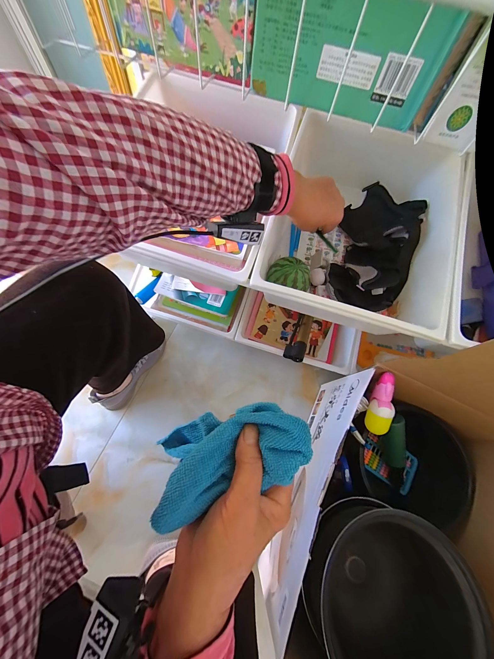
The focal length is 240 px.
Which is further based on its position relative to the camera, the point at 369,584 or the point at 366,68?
the point at 369,584

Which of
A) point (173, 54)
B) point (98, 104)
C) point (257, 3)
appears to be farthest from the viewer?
point (173, 54)

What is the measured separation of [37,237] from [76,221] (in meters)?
0.03

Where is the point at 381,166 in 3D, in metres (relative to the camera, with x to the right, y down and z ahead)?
(0.253, -0.307, 0.451)

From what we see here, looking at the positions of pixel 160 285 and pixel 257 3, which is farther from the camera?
pixel 160 285

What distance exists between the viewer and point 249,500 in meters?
0.16

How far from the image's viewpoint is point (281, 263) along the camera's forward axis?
38.9 cm

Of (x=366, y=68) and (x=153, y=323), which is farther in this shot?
(x=153, y=323)

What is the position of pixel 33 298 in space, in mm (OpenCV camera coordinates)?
(-249, -36, 279)

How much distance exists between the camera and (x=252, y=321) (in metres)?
0.62

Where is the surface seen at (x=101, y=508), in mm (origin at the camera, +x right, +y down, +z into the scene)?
(-340, 419, 562)

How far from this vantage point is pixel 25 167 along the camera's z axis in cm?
12.5

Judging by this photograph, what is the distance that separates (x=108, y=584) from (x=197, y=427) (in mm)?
122

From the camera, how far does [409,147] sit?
1.372ft

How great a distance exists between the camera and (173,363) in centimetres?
70.7

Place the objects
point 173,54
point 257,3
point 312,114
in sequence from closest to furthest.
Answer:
point 257,3 < point 173,54 < point 312,114

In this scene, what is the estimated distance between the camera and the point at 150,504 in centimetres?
57.1

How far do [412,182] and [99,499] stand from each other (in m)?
0.95

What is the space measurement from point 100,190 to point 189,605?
26.7cm

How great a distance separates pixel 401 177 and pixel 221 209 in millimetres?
404

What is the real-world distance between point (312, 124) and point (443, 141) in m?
0.25

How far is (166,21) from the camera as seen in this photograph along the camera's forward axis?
256 millimetres

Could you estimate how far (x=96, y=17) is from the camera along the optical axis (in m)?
0.45
